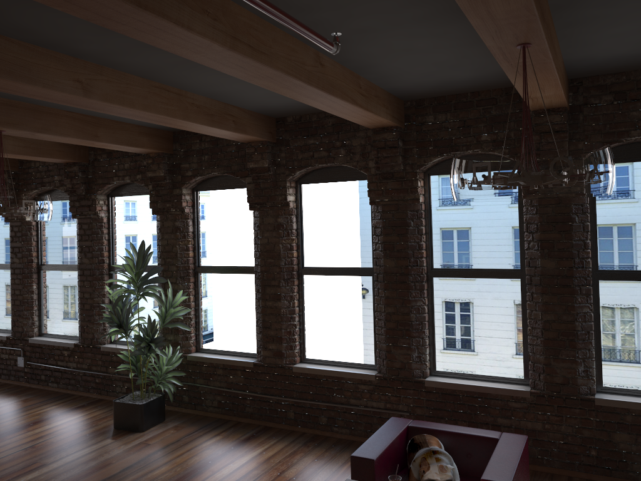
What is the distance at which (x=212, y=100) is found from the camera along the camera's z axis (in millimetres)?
5096

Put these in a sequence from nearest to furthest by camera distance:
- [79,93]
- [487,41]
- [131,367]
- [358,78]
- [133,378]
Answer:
1. [487,41]
2. [79,93]
3. [358,78]
4. [131,367]
5. [133,378]

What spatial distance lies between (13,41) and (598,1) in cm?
342

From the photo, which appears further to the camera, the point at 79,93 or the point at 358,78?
the point at 358,78

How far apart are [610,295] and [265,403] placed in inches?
145

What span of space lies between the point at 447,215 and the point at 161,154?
3412 millimetres

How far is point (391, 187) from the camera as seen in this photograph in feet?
17.9

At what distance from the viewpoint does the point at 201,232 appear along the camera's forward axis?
6.83m

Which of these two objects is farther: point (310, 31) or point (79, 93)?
point (79, 93)

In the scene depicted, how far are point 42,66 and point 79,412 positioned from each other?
4.80 metres

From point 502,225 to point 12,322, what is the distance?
23.3 feet

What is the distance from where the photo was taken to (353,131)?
5.65 meters

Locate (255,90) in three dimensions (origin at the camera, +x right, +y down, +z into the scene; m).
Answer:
(-0.56, -1.08, 4.83)

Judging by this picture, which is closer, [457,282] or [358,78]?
[358,78]

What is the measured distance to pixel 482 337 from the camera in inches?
207

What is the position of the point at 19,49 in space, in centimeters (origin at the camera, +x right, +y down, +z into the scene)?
(-186, -102, 341)

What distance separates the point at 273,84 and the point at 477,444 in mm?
3000

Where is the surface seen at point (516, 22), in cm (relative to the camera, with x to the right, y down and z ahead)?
(92, -90, 260)

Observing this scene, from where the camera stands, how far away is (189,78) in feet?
14.4

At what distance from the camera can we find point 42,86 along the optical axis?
3550mm

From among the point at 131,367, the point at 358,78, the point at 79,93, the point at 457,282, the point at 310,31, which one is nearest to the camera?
the point at 310,31

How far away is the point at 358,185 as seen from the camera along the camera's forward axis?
5876 mm

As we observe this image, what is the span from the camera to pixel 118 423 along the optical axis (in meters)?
6.14
